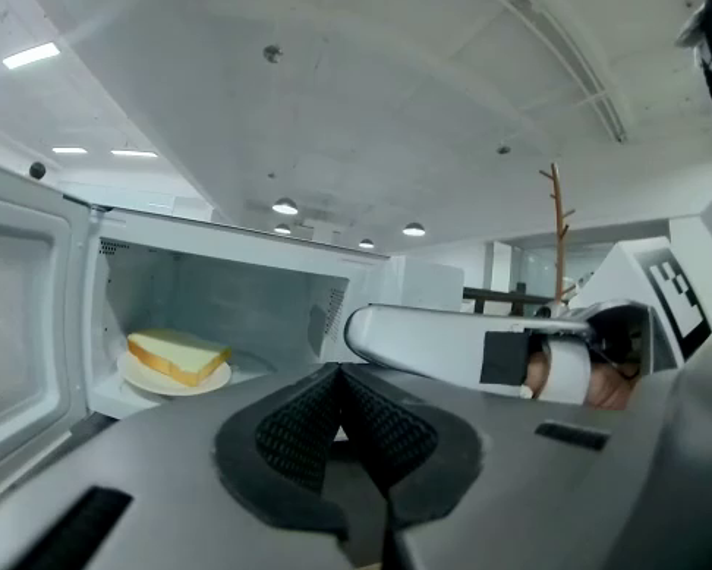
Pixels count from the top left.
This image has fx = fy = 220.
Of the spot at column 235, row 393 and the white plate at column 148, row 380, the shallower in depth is the spot at column 235, row 393.
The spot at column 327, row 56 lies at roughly 175 cm from the camera.
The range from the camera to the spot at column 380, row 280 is 26 cm.
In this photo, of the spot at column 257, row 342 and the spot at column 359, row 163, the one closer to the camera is the spot at column 257, row 342.
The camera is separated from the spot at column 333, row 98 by 240 cm.
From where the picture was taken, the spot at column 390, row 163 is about 373 cm away.
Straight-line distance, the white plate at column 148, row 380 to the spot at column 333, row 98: 345 cm.
